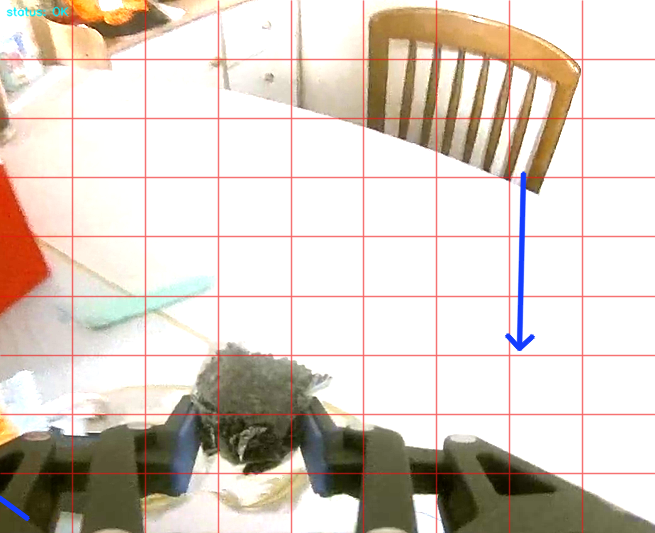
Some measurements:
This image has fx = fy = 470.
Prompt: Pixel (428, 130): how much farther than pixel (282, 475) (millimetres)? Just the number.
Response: 799

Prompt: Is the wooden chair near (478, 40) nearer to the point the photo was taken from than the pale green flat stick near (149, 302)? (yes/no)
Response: no

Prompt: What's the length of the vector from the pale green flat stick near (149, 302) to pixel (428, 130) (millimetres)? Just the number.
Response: 875

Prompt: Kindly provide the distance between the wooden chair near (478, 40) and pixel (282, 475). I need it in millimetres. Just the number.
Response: 903

